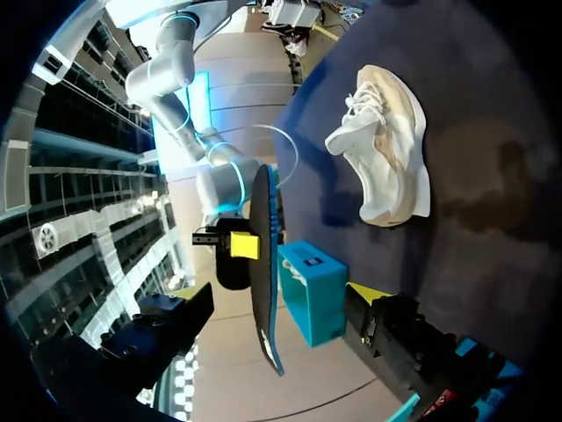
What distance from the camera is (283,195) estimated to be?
109.3 cm

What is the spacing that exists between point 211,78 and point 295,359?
132.17 inches

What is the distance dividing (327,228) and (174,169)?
1.793m

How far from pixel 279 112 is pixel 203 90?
1025mm

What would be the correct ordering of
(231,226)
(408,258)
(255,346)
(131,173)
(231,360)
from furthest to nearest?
(131,173), (255,346), (231,360), (408,258), (231,226)

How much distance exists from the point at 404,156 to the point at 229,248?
274mm

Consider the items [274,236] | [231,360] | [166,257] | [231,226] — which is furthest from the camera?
[166,257]

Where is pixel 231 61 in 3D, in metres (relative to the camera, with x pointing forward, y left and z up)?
(1.731, 0.619, 1.976)

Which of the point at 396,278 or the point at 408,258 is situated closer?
the point at 408,258

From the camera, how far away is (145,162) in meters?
4.728

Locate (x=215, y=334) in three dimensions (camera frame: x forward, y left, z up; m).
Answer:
(1.903, 0.808, -1.507)

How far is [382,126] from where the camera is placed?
200mm

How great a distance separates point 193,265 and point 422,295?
2.845 meters

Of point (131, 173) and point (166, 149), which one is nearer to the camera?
point (166, 149)

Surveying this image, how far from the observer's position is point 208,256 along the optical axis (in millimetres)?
2582

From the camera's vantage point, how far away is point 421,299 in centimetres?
25.4

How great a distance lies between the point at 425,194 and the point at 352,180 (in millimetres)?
230

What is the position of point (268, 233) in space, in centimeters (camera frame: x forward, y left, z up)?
(15.3, 0.9, -1.5)

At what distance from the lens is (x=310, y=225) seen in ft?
2.505

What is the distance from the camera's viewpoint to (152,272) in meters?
5.126

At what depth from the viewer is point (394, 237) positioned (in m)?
0.328

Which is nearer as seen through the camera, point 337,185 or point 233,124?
point 337,185

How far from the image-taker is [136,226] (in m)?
4.745
